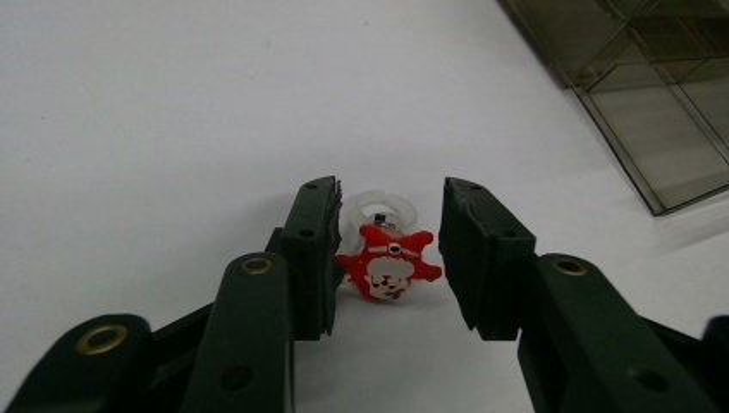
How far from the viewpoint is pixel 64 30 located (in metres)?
0.128

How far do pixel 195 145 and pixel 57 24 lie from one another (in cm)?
6.8

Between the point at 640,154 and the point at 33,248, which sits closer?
the point at 33,248

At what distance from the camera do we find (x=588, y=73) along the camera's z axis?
0.172 meters

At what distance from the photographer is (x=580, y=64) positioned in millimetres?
171

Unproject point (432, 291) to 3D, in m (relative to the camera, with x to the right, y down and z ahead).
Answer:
(0.021, 0.026, 0.116)

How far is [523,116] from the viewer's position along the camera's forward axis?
167 millimetres

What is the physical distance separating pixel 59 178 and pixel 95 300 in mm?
39

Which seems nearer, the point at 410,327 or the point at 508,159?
the point at 410,327

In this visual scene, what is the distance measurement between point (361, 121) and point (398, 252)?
67 mm

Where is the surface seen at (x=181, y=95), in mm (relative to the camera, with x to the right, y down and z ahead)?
(-63, -38, 127)

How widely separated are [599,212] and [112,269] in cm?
17.0

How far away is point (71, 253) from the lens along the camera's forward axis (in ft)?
0.315

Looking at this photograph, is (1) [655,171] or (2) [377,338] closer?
(2) [377,338]

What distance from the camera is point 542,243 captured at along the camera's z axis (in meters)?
0.135

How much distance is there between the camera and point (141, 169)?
0.111 meters

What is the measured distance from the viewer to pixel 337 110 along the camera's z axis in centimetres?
14.1
